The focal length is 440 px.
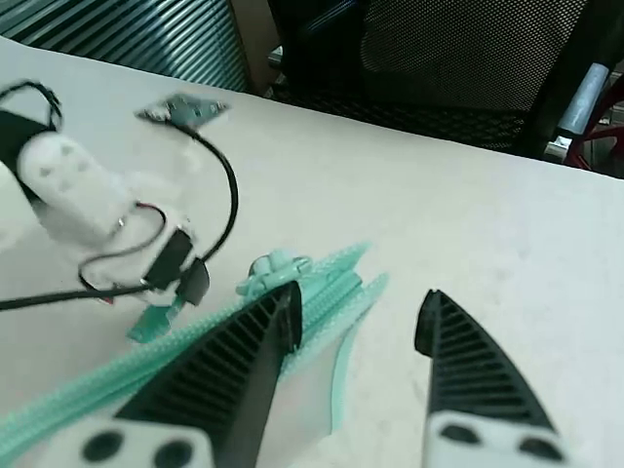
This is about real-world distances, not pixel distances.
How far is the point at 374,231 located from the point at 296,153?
8.9 centimetres

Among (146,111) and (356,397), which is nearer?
(356,397)

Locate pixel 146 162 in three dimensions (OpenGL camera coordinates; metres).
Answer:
(-0.135, 0.055, -0.338)

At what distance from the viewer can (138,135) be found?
349 millimetres

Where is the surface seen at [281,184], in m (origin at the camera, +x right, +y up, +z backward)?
(-0.031, 0.037, -0.331)

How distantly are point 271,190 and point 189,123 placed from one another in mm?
93

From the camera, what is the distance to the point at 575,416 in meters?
0.26

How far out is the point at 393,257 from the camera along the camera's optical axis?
0.30m

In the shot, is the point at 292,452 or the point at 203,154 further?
the point at 203,154

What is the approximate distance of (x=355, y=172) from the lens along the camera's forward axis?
1.105ft

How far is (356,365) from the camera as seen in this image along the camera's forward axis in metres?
0.27

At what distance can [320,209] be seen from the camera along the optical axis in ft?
1.06

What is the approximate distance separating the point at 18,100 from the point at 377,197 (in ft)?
1.02

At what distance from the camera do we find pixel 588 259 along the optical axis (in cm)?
30.6

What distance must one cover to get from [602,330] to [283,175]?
24.1 cm

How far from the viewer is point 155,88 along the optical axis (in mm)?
370

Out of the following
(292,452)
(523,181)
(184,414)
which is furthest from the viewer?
(523,181)

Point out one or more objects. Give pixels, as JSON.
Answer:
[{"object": "black mesh-backed chair", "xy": [468, 58]}, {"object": "grey tube", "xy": [585, 93]}, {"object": "ribbed blue-green panel", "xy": [128, 40]}]
